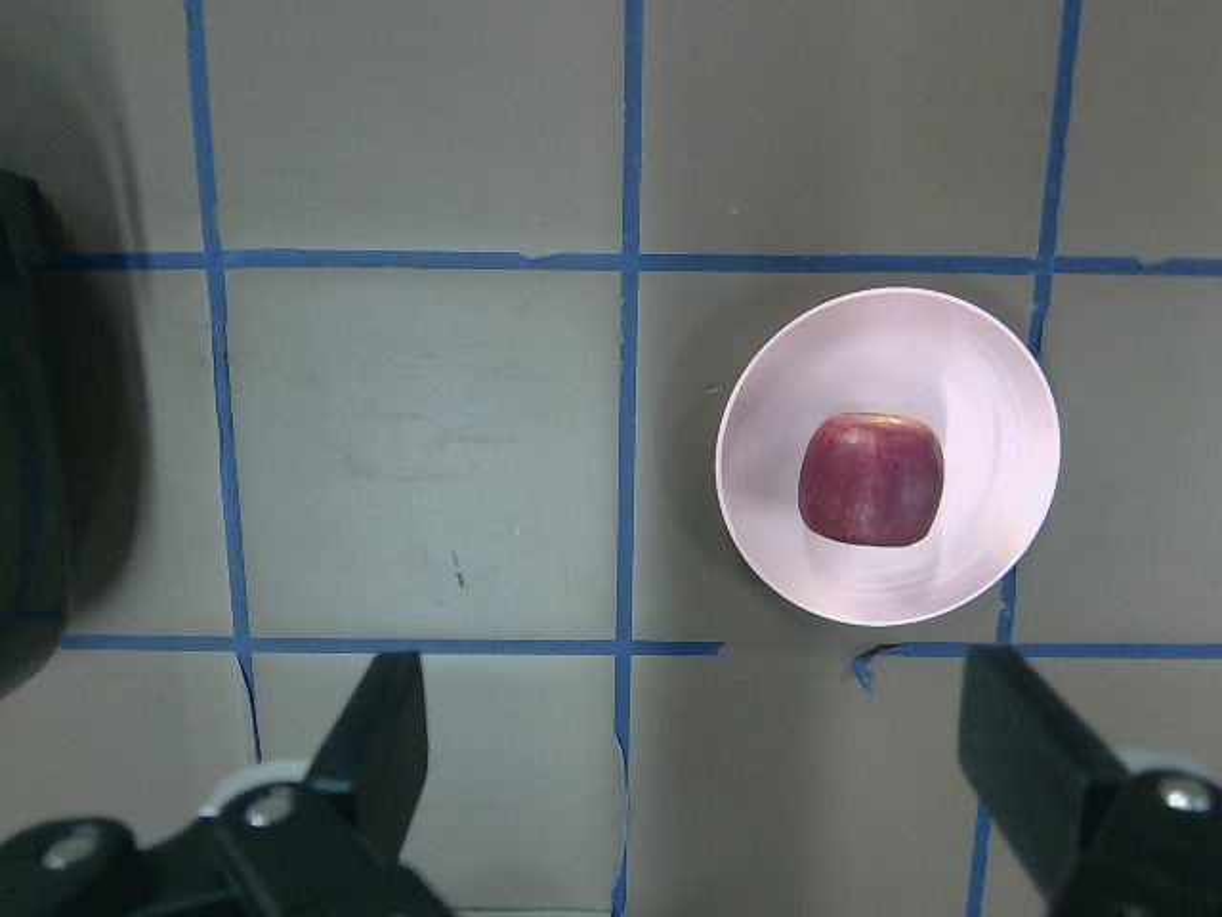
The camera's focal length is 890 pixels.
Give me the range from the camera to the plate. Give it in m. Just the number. 0.509
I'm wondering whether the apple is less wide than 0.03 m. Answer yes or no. no
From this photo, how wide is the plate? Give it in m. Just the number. 0.195
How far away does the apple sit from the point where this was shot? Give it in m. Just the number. 0.458
